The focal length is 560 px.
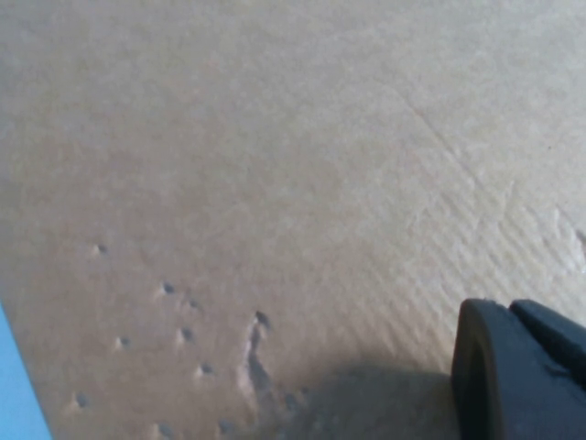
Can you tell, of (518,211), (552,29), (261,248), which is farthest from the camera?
(552,29)

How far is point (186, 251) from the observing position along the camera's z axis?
125 millimetres

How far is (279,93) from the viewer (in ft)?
0.511

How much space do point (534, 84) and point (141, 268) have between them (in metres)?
0.134

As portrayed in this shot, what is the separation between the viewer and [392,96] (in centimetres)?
16.3

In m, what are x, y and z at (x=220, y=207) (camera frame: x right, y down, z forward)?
(-0.016, -0.004, 0.133)

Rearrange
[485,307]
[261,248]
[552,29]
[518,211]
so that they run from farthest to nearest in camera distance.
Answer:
[552,29], [518,211], [261,248], [485,307]

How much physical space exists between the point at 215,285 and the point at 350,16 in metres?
0.104

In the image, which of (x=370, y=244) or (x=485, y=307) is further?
(x=370, y=244)

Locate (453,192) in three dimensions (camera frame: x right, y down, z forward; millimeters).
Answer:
(44, -9, 149)

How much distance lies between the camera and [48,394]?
4.16 inches

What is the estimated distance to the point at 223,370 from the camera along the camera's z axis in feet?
0.370

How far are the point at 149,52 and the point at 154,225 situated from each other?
5.6 cm

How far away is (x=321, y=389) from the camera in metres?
0.115

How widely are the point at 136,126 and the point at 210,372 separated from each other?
0.066 m

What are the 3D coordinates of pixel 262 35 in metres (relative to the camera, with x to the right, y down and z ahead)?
(-0.008, -0.057, 0.167)

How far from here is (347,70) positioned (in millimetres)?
166

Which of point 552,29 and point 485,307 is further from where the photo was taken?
point 552,29

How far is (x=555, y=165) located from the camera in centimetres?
16.1

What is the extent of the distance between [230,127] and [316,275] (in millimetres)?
47

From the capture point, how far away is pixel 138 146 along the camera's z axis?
0.138 metres

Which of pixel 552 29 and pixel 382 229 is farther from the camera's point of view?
pixel 552 29
